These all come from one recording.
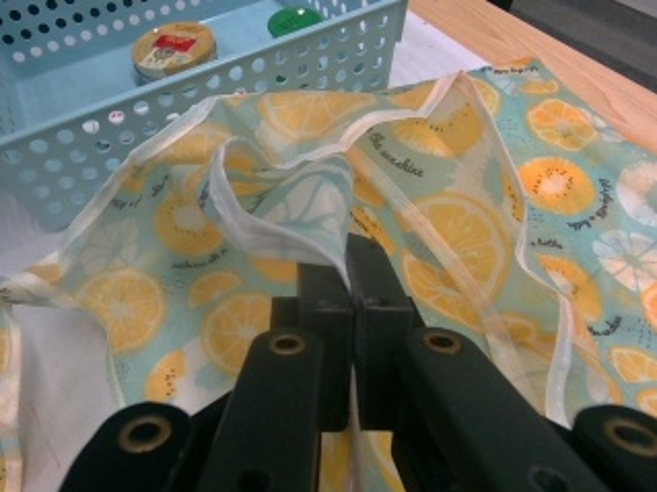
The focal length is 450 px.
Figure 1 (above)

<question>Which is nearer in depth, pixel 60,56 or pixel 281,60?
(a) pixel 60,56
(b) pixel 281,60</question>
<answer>b</answer>
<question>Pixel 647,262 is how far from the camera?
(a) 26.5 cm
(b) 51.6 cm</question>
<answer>a</answer>
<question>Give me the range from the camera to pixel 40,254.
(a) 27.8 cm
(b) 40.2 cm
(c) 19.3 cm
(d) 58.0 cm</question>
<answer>a</answer>
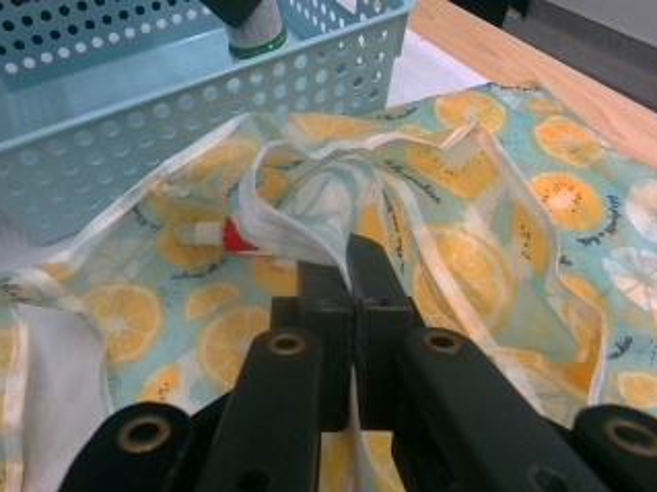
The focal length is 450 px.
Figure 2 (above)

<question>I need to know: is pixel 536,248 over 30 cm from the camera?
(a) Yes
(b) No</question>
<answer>b</answer>
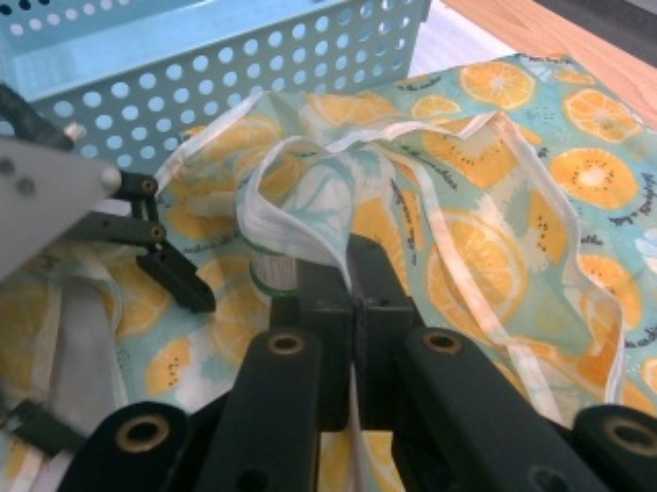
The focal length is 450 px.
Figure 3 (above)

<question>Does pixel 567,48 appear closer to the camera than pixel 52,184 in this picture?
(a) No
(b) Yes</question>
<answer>a</answer>
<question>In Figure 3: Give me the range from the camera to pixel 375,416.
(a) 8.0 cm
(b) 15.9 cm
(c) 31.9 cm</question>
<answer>a</answer>
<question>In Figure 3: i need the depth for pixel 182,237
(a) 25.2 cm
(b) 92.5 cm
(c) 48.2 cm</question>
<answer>a</answer>
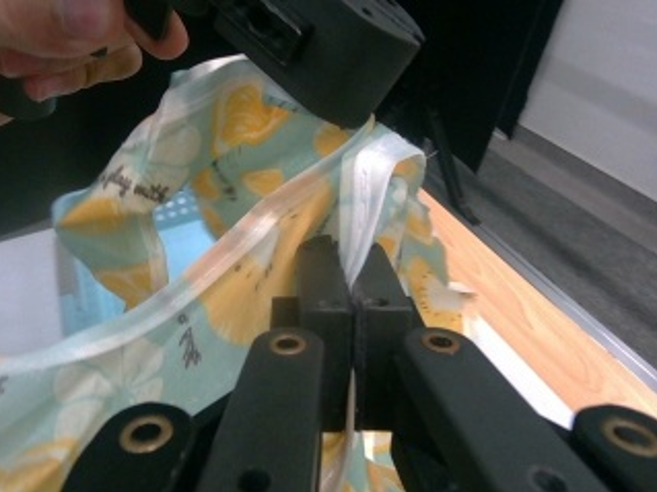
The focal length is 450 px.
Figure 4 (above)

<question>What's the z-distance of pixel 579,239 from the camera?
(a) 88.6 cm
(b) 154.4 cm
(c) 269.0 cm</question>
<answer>b</answer>
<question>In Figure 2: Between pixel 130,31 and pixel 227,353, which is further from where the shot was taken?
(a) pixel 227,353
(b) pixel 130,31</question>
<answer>b</answer>
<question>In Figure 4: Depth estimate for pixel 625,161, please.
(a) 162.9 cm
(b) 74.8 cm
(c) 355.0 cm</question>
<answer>a</answer>
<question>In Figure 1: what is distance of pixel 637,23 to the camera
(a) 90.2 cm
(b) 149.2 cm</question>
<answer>b</answer>
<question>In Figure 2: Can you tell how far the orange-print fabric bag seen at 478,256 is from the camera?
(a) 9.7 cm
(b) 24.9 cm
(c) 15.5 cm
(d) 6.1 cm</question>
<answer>b</answer>
